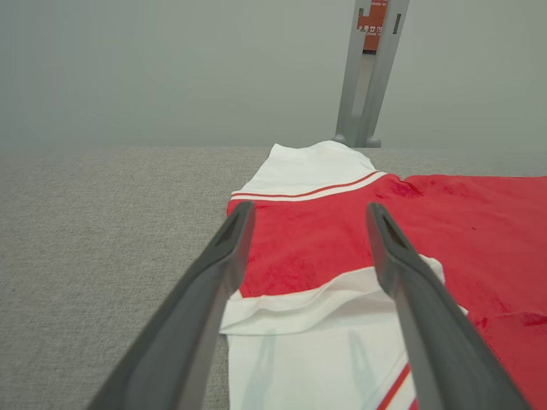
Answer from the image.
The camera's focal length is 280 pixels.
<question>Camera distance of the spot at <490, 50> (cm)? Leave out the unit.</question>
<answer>52.4</answer>
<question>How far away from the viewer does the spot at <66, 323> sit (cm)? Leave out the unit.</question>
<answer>17.7</answer>
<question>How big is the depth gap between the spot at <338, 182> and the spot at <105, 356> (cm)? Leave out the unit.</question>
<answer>11.0</answer>
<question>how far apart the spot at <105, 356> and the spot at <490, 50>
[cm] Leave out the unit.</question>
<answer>78.4</answer>
